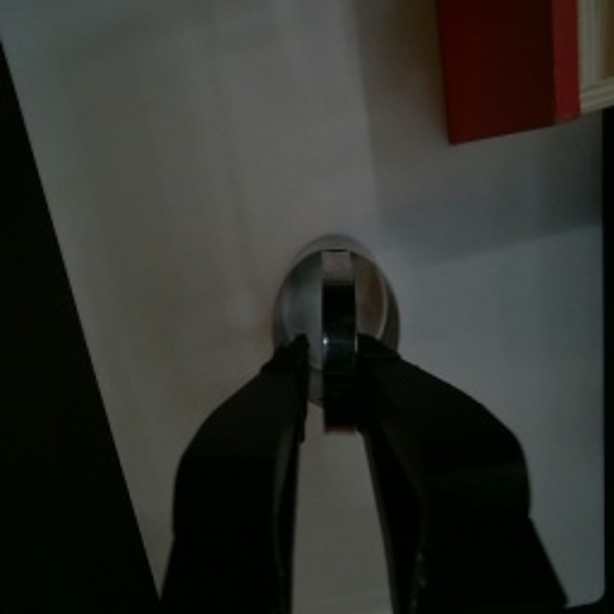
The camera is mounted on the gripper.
How far away from the viewer does the point at column 476, row 490 sit? Reply in plain English.

Around 7.1 cm.

How far does the point at column 413, row 401 sit from the point at column 476, row 490? Reply in plain English.

Just about 2.2 cm.

How far off is the point at column 413, row 401 from whoever took this picture? Reply in plain English.

It's roughly 9.0 cm from the lens.

Estimate, in the real 3D scene, the distance from the point at column 507, row 485 to the point at column 274, row 380. Reply in plain English.

Straight line: 5.9 cm.

I want to know how far the point at column 269, row 444 is from the camera. Reply in plain English.

Around 7.9 cm.

What's the camera depth reading for the point at column 495, row 495? Reply in plain English.

7.1 cm.

Tell me whether the point at column 408, row 382 is closer to the camera than the point at column 507, row 485. Write 1 for yes and 0 for no.

0

